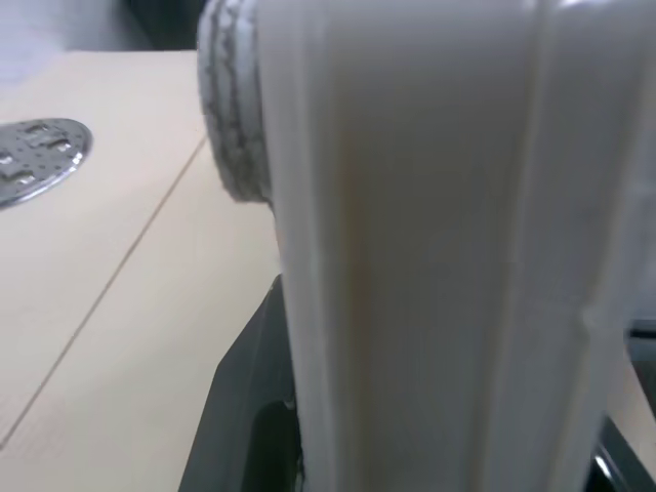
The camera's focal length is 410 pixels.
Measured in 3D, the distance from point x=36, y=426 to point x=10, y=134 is 430 mm.
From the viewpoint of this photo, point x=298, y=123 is 47 mm away.
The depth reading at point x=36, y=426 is 261 mm.
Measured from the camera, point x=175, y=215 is 394 mm away.
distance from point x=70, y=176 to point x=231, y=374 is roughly 488 mm
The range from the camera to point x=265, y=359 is 63 mm.
